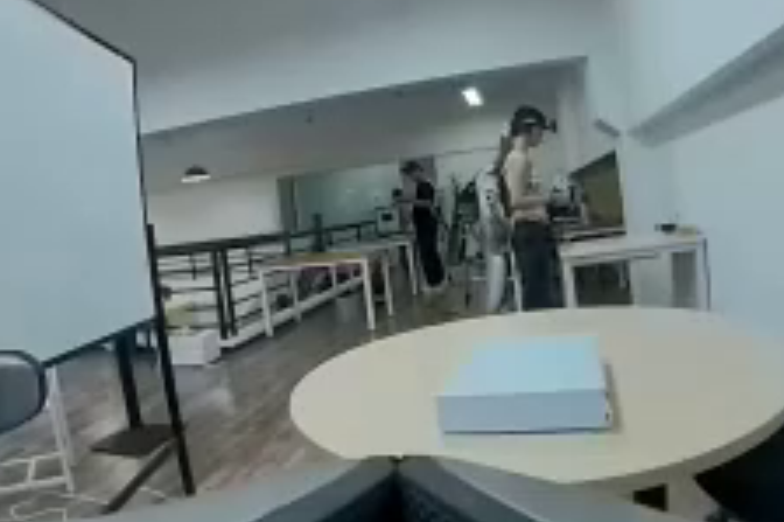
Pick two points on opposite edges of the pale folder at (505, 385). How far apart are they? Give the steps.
Actual span: about 23.3 cm
Endpoints: (446, 385), (607, 385)
Span in pixels = 607 - 446 = 161 px
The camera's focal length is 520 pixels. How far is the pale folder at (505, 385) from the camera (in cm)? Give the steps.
Distance from the camera = focal length * actual span / span in pixels = 520 * 23.3 / 161 = 75.3 cm
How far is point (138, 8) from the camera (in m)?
4.828
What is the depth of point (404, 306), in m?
5.853
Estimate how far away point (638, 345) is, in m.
1.024
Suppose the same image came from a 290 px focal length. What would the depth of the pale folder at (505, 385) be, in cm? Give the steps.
Distance from the camera = focal length * actual span / span in pixels = 290 * 23.3 / 161 = 42.0 cm
